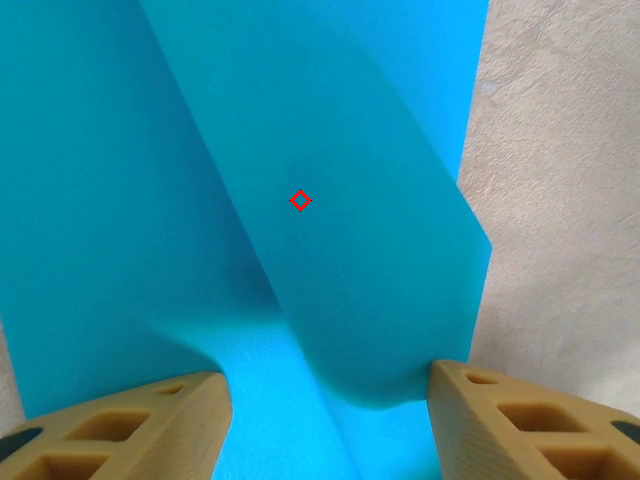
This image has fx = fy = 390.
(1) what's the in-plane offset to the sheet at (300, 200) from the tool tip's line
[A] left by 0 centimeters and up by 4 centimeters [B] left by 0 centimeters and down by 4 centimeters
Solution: [A]
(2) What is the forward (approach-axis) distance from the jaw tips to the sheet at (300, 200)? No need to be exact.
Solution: 1 centimeter.
